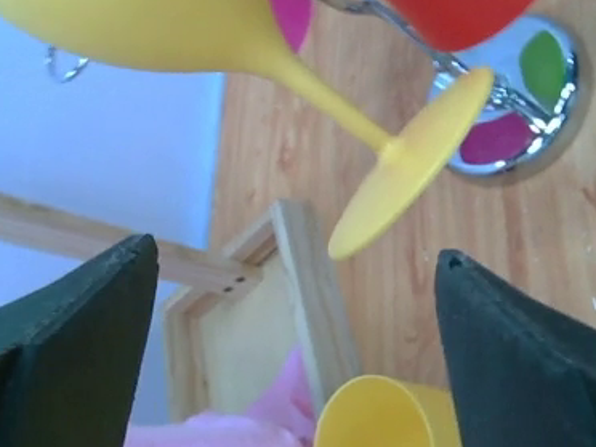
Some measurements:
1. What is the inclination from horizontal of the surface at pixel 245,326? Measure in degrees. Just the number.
1
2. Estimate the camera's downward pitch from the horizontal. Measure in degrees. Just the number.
38
